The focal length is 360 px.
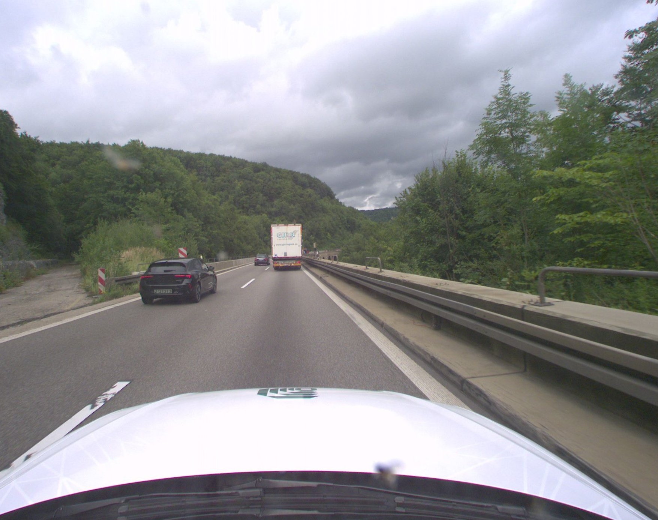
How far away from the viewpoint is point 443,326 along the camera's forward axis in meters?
6.28

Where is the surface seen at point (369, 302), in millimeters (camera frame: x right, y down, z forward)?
(1026, 1127, 10141)

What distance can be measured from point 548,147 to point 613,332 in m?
12.1

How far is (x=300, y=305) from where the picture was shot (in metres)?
10.9

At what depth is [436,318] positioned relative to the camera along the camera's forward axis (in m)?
6.30

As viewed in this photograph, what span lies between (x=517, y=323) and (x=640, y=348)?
1177 millimetres

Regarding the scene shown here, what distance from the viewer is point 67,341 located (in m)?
6.40

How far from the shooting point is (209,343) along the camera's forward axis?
6.35 metres

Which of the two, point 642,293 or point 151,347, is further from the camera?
point 642,293

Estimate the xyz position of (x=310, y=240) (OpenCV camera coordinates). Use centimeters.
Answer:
(-168, -162, 2967)

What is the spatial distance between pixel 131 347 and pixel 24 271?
3493 cm

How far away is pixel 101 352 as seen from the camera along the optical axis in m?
5.63

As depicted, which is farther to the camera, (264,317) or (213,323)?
(264,317)

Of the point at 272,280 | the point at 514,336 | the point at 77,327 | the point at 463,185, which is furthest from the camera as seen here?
the point at 272,280

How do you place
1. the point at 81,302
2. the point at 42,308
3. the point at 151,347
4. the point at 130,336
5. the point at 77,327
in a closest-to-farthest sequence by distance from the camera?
the point at 151,347
the point at 130,336
the point at 77,327
the point at 42,308
the point at 81,302

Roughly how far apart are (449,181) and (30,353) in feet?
55.0

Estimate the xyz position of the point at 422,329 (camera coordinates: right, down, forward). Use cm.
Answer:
(156, 118, 660)

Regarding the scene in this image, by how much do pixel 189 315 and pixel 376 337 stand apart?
16.8 ft

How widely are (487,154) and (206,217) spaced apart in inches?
2058

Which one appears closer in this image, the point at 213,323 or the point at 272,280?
the point at 213,323

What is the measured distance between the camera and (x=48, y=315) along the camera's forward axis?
9.52 meters

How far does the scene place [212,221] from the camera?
185 ft

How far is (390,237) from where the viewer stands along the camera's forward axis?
37.3 m
